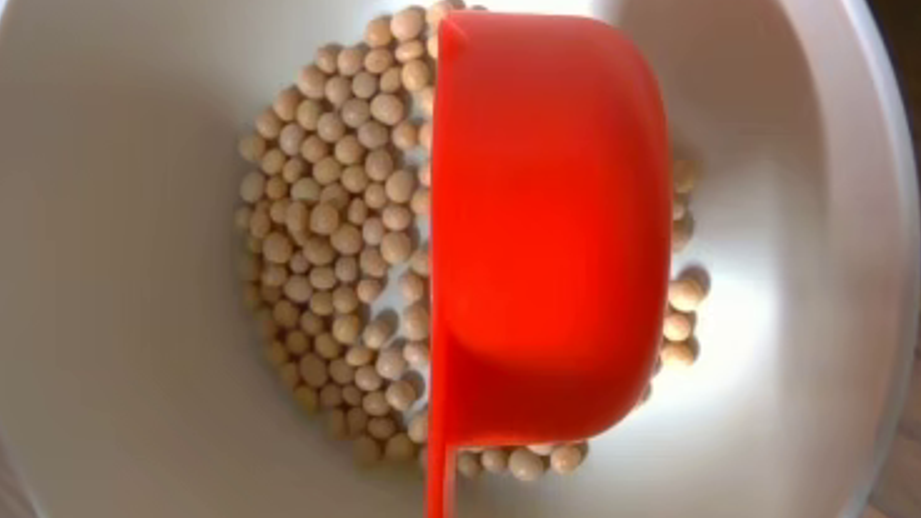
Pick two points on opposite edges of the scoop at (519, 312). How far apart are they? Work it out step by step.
Real size ≈ 2.8 cm
Edges: (431, 311), (661, 315)
Apparent size = √((661 − 431)² + (315 − 311)²) = 230 px
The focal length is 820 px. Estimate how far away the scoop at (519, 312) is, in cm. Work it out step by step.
Distance from the camera = focal length × real size / apparent size = 820 × 2.8 / 230 = 10.0 cm
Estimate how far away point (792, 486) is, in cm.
12.5
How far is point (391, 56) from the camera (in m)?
0.184
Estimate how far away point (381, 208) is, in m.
0.192
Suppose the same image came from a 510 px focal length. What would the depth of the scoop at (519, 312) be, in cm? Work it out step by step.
Distance from the camera = focal length × real size / apparent size = 510 × 2.8 / 230 = 6.2 cm
